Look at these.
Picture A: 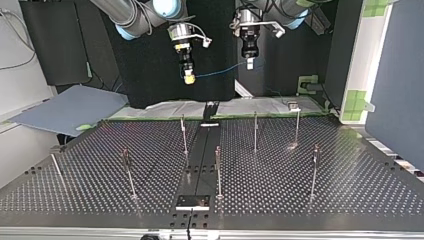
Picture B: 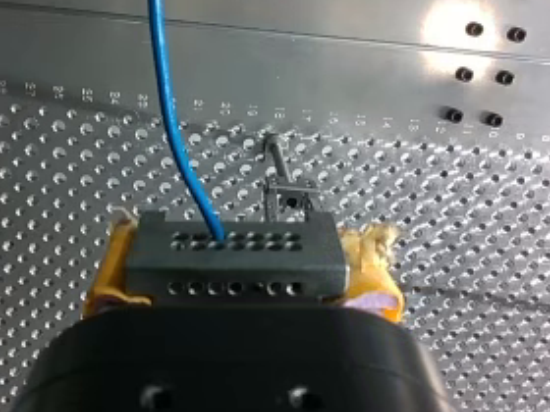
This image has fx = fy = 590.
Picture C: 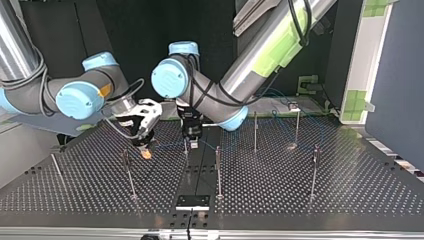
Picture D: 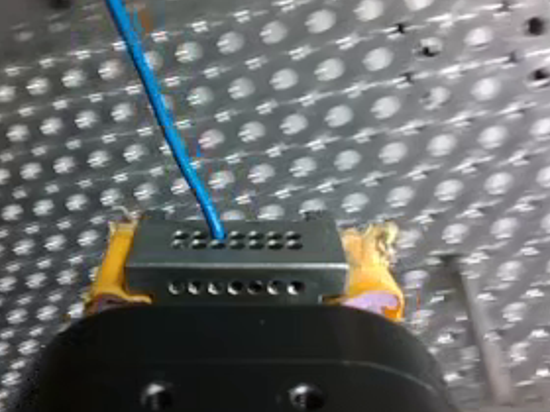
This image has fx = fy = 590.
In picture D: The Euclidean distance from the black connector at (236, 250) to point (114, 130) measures 19 cm.
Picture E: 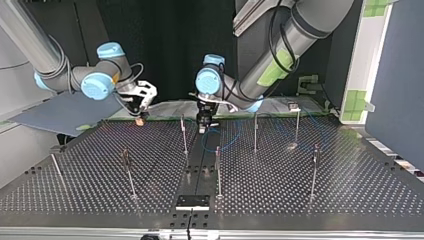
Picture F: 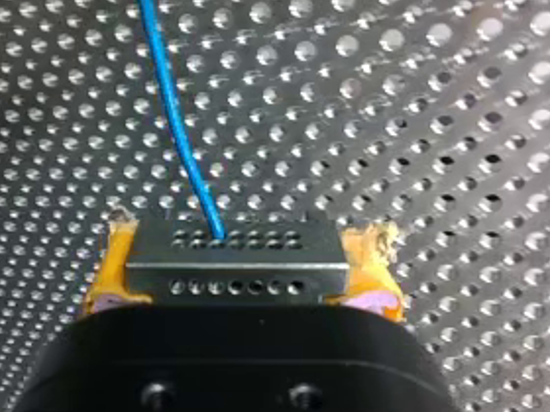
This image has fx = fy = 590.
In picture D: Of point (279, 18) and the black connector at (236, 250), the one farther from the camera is point (279, 18).
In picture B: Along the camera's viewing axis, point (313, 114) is 44 cm out.
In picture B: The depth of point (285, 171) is 38 cm.
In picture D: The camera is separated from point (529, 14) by 24 cm.
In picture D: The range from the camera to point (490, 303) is 27 cm.
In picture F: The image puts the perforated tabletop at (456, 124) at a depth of 28 cm.
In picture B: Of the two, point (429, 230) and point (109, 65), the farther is point (429, 230).
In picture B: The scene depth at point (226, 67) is 42 cm.
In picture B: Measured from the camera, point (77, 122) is 42 cm away.
